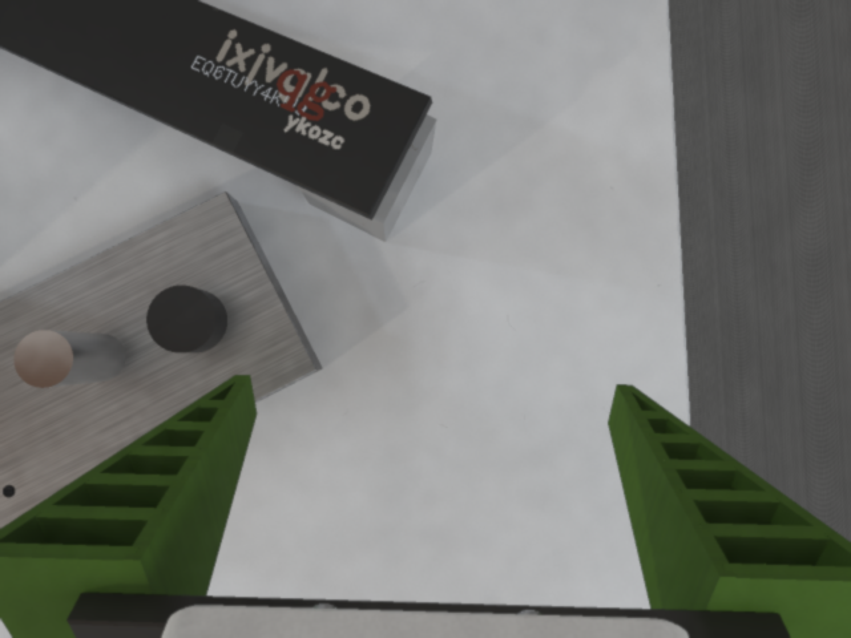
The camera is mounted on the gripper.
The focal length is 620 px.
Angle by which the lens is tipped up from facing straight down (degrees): 4
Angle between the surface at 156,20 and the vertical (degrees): 79
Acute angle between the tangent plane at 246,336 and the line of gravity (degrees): 90
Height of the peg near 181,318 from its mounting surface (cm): 1.5
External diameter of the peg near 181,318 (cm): 2.4
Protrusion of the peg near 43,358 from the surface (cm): 3.7
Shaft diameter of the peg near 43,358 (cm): 1.8
